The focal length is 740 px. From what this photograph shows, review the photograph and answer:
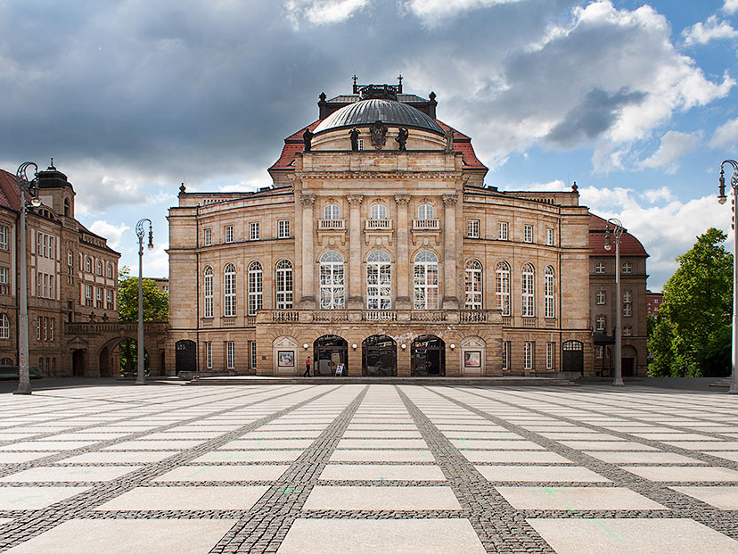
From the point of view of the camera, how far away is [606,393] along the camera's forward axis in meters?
38.5

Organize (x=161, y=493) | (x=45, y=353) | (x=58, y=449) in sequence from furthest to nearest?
(x=45, y=353) → (x=58, y=449) → (x=161, y=493)

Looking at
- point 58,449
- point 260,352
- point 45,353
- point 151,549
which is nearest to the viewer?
point 151,549

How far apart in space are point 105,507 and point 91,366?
2724 inches

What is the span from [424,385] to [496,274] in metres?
21.7

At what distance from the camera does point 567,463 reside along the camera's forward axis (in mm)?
11293

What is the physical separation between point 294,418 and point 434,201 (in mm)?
44418

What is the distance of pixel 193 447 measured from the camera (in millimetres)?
13297

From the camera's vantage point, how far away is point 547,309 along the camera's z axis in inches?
2724

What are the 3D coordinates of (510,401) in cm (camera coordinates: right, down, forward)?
(577, 505, 3009)

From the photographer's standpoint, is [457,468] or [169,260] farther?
[169,260]

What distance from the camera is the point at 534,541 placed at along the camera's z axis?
6.73 meters

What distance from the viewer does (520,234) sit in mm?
67928

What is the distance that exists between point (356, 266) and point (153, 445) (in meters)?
48.1

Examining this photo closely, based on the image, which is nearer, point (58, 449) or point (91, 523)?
point (91, 523)

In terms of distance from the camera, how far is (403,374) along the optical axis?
183 ft

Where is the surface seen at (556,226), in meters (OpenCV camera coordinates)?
(17.98, -4.88, 70.56)

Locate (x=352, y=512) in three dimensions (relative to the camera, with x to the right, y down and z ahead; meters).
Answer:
(-0.17, 2.49, 7.83)

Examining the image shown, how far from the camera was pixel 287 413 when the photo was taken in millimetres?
21960

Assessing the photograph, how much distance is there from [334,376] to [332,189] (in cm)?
1614

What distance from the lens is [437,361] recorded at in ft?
186

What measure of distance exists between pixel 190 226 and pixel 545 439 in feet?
196

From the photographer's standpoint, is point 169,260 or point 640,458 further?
point 169,260
